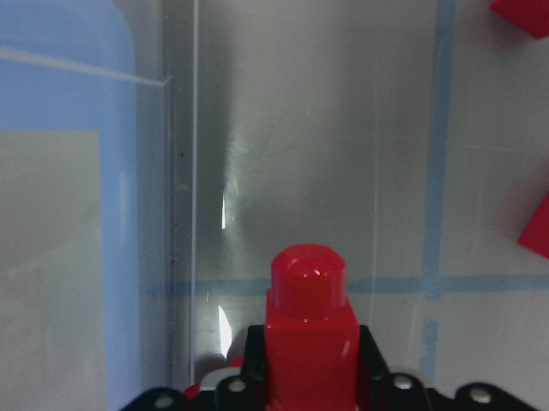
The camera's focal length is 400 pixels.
Q1. How far into the scene is point (47, 236), counting from the camera?
A1. 121 mm.

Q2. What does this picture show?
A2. A close view from a gripper camera shows a red piece with a rounded top at the bottom, above a grey surface marked with blue tape lines, with parts of other red objects at the right edge and a clear, blue-edged panel or container on the left.

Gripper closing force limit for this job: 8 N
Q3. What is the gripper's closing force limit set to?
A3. 8 N

Q4. What's the z-distance of point (261, 71) from the camera?
A4. 202 mm.

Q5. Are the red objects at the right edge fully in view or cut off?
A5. Cut off by the edge

Q6. Tell which is farther away: point (130, 396) or the block at (310, 322).
A6. Point (130, 396).

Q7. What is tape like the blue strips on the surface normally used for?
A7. It is normally used to stick things down or mark out areas.

